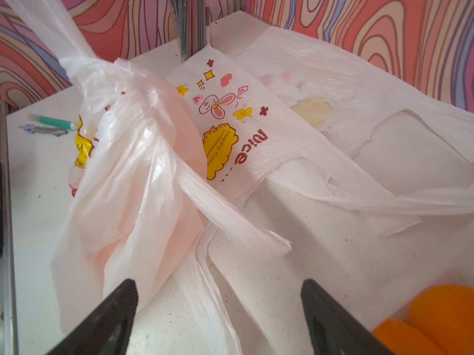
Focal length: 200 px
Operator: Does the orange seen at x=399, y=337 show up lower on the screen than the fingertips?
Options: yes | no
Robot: yes
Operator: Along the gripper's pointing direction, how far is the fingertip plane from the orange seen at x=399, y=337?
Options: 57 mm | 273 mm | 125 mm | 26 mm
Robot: 26 mm
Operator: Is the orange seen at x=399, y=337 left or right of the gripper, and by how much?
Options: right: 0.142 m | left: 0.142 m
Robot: right: 0.142 m
